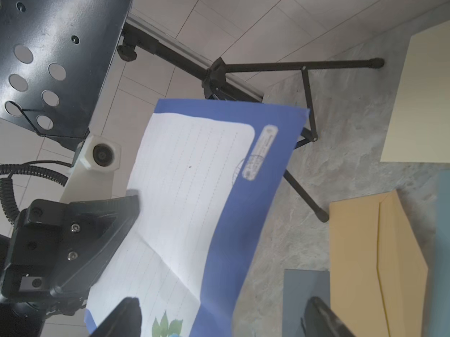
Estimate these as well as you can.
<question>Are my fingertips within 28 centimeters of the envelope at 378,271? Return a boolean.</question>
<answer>false</answer>
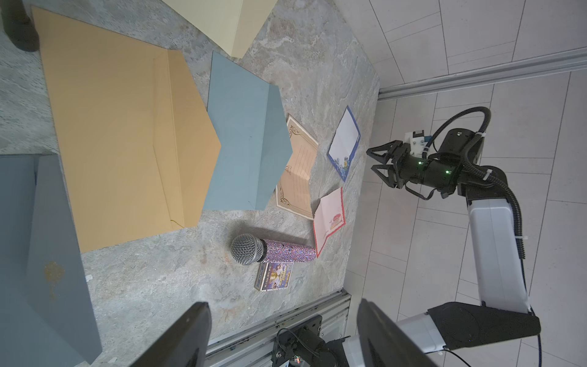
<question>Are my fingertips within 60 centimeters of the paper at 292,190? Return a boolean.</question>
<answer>true</answer>
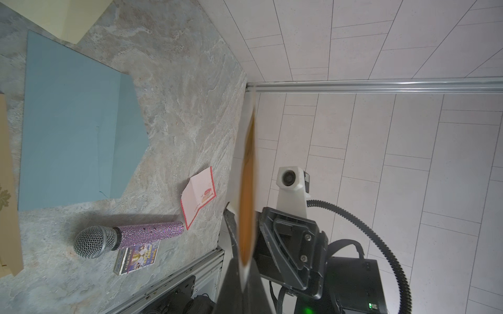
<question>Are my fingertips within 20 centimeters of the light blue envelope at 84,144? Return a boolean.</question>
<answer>false</answer>
